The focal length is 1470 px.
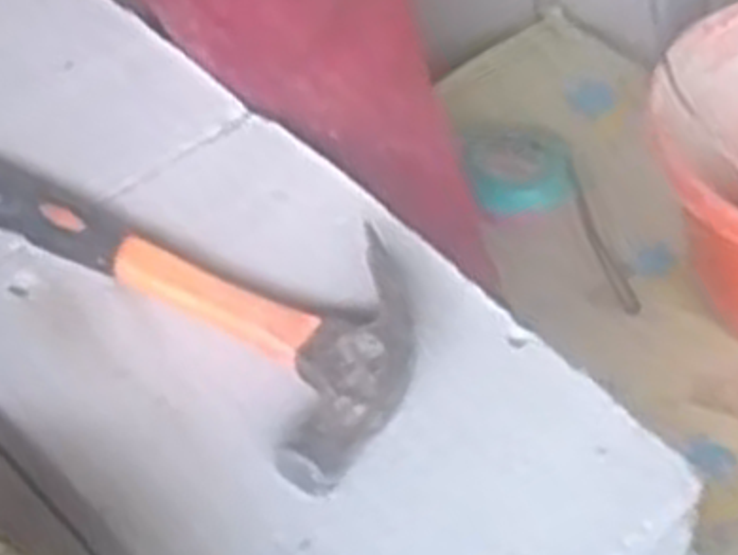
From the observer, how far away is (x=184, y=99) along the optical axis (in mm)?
764

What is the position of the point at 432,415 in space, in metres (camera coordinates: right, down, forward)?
(0.027, 0.059, 0.628)

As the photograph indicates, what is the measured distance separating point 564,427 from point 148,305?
0.20 metres

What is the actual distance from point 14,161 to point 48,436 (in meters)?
0.16

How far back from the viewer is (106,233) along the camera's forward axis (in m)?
0.68

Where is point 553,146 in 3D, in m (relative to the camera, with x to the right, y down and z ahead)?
(0.137, -0.097, 1.100)

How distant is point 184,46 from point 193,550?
296mm

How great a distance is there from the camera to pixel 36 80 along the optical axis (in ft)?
2.55

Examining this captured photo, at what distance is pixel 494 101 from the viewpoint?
1255 millimetres

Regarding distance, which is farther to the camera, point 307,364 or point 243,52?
point 243,52

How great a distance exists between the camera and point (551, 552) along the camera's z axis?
58.3 centimetres

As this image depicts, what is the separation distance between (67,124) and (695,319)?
0.51m

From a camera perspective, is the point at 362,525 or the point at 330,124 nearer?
the point at 362,525

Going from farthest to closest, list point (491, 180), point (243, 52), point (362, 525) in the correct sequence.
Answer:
1. point (491, 180)
2. point (243, 52)
3. point (362, 525)

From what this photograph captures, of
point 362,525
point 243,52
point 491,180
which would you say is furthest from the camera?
point 491,180

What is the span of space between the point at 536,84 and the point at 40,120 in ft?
1.91

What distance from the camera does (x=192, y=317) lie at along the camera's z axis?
659 mm

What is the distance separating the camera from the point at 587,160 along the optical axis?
3.966 feet

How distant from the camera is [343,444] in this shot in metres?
0.60

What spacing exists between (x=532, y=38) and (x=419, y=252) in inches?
24.64

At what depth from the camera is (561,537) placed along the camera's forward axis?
0.59 m

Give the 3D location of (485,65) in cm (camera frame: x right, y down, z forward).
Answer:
(9.9, -18.1, 126.7)

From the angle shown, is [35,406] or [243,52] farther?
[243,52]
